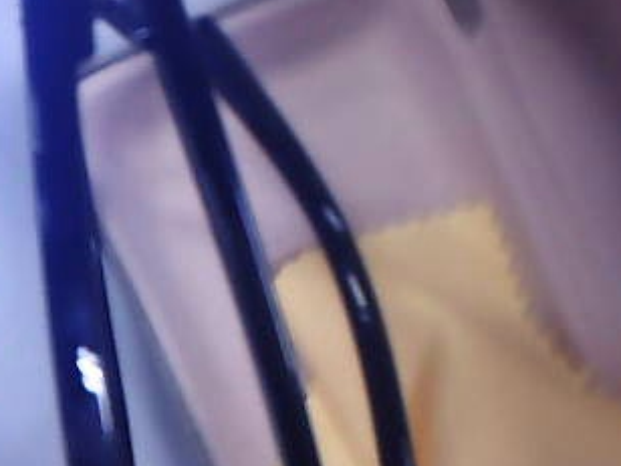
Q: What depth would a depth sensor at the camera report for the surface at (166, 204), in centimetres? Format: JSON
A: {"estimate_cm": 13.5}
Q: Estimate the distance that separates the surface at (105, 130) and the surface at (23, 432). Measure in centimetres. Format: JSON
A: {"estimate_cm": 4.9}
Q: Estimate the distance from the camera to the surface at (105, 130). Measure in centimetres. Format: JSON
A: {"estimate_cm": 13.3}
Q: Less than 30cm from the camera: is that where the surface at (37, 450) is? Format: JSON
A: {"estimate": true}
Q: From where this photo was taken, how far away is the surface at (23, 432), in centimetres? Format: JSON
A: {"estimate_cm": 14.1}
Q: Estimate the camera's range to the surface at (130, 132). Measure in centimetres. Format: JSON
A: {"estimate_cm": 13.4}
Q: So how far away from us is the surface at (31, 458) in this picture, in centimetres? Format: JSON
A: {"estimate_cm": 14.2}
